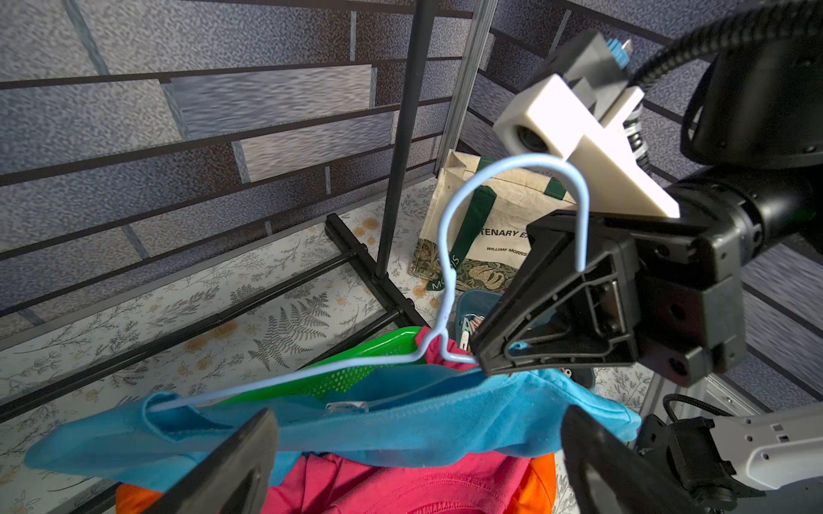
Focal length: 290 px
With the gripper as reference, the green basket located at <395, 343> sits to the left.
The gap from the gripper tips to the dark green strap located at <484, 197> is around 42.8 centimetres.
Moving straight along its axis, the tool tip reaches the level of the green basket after 26.3 centimetres.
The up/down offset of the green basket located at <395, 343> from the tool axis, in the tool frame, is 21.3 centimetres down.
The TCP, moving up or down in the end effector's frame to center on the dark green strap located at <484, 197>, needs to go 4.9 centimetres down.
